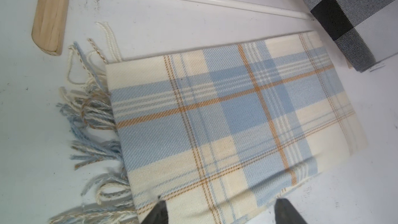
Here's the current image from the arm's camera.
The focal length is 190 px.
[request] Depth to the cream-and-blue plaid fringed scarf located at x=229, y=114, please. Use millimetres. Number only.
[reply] 307
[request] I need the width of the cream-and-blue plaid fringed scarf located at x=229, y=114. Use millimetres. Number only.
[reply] 255
